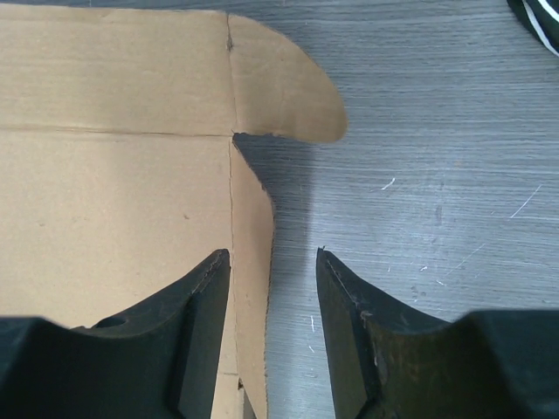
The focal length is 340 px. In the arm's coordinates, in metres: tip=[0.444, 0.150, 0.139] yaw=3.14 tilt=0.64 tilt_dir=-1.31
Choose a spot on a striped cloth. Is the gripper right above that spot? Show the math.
Striped cloth: pixel (538, 15)
Going straight down, the gripper lands at: (303, 196)
Gap right in the image ≈ 0.138 m
Gap up in the image ≈ 0.115 m
Image right, in the arm's axes = (cos(yaw), sin(yaw)) = (cos(3.14), sin(3.14)) = (-1.000, 0.002)
Image up, in the arm's axes = (-sin(yaw), cos(yaw)) = (-0.002, -1.000)
Move = gap right · image right + gap up · image up = 0.138 · (-1.000, 0.002) + 0.115 · (-0.002, -1.000) = (-0.138, -0.115) m
New position = tip + move = (0.444, 0.150) + (-0.138, -0.115) = (0.306, 0.035) m
Distance to move = √((-0.138)² + (-0.115)²) = 0.180 m
Lined up (within 0.02 m)? 0.180 ≥ 0.02, so no
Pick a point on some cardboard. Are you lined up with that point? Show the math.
Cardboard: pixel (128, 182)
Going straight down, the gripper lands at: (303, 196)
Gap right in the image ≈ -0.135 m
Gap up in the image ≈ 0.011 m
Image right, in the arm's axes = (cos(yaw), sin(yaw)) = (cos(3.14), sin(3.14)) = (-1.000, 0.002)
Image up, in the arm's axes = (-sin(yaw), cos(yaw)) = (-0.002, -1.000)
Move = gap right · image right + gap up · image up = -0.135 · (-1.000, 0.002) + 0.011 · (-0.002, -1.000) = (0.135, -0.011) m
New position = tip + move = (0.444, 0.150) + (0.135, -0.011) = (0.579, 0.139) m
Distance to move = √(0.135² + (-0.011)²) = 0.135 m
Lined up (within 0.02 m)? 0.135 ≥ 0.02, so no
